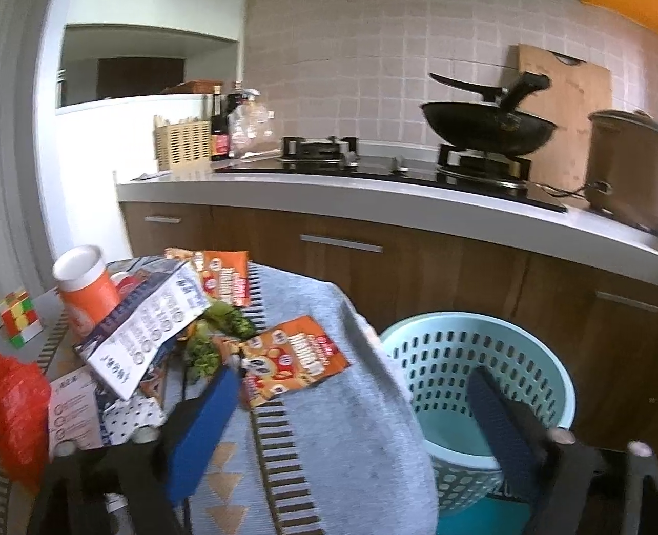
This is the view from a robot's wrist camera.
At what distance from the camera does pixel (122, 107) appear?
approx. 67.2 cm
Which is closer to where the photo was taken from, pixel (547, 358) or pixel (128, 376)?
pixel (128, 376)
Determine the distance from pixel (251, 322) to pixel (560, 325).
approx. 46.1 cm
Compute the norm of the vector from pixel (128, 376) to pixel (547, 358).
approx. 48.4 cm
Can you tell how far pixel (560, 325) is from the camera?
approx. 40.3 cm
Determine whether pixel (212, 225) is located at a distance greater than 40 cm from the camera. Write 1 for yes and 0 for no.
1
